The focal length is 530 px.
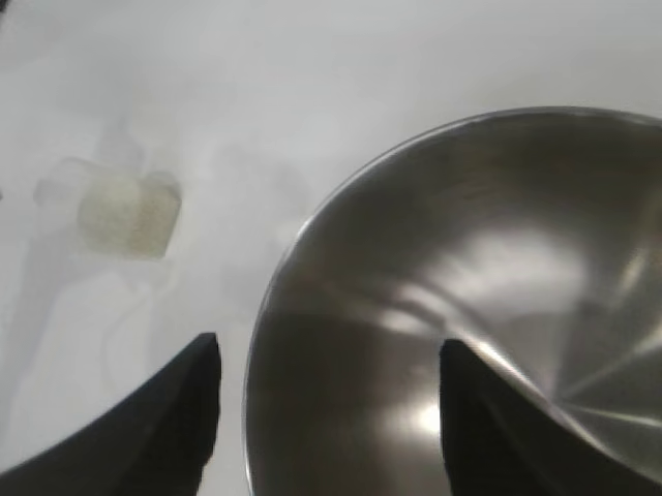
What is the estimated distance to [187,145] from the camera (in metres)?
0.37

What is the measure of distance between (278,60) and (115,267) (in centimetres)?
18.9

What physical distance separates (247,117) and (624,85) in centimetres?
21.2

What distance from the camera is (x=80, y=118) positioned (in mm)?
447

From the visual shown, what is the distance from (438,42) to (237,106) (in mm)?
137

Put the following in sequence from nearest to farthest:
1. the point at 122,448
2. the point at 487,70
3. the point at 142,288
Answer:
the point at 122,448 < the point at 487,70 < the point at 142,288

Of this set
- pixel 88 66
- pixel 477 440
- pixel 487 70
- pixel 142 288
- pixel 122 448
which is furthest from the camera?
pixel 88 66

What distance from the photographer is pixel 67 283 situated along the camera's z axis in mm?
412

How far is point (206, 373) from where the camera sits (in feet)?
0.35

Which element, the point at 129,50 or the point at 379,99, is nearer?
the point at 379,99

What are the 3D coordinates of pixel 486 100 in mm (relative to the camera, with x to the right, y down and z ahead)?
(75, -67, 262)

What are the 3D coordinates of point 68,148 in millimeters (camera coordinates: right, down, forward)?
(-222, -74, 449)

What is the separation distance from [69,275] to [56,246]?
31 mm

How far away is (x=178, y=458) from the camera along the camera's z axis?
9.3 cm

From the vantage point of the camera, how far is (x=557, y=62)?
249 mm

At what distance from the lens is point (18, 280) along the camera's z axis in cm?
45.0

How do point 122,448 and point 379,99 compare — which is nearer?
point 122,448

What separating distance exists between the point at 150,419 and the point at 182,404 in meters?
0.01

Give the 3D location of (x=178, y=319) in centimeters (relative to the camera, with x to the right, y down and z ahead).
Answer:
(-10.0, 5.4, 34.4)

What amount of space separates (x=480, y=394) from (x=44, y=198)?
1.393ft

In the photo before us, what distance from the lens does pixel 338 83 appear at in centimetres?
30.8

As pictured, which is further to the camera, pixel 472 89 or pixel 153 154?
pixel 153 154

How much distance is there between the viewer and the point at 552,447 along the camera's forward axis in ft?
0.26
